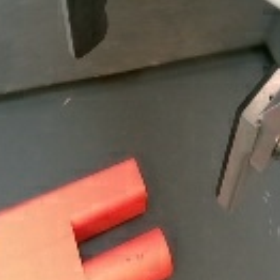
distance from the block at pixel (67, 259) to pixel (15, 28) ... 0.15 metres.
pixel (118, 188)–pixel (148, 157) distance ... 0.05 metres.
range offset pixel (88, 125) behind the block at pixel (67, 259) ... 0.08 metres.
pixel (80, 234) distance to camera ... 0.21 metres.
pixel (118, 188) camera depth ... 0.21 metres.
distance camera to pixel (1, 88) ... 0.26 metres.
